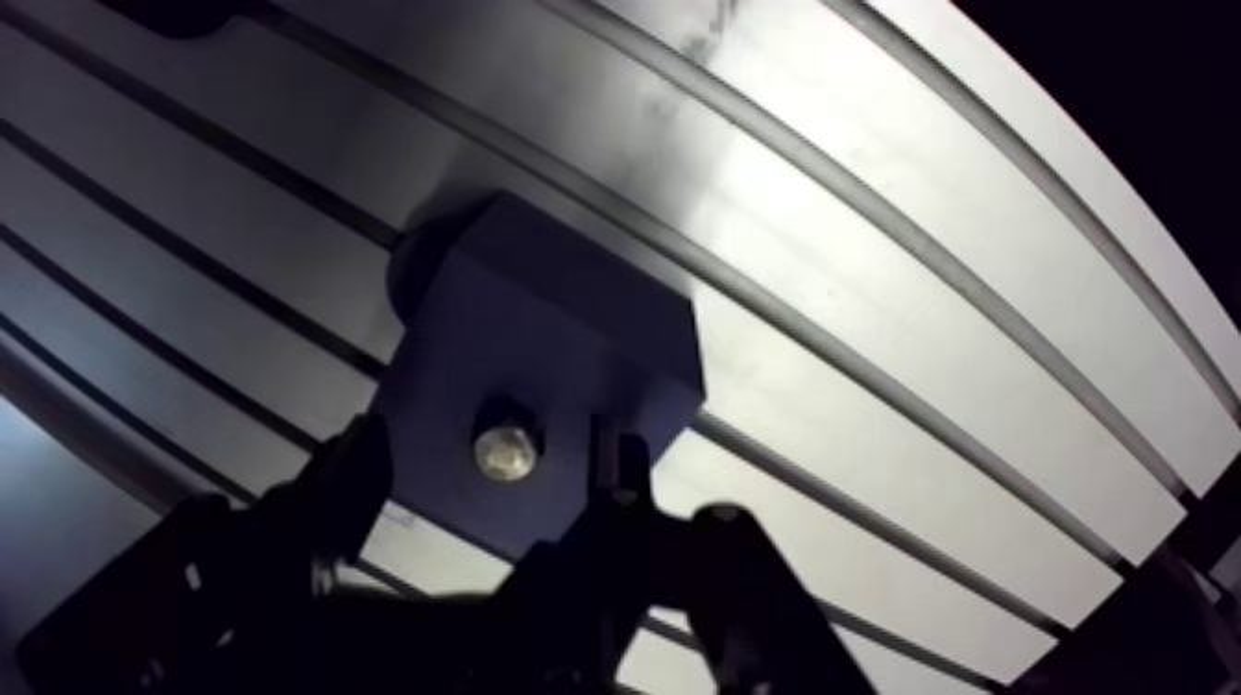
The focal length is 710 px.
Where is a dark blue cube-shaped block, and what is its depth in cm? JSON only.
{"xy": [549, 329], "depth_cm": 17.1}
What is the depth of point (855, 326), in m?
0.241
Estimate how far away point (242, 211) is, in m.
0.235
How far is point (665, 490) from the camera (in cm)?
27.5
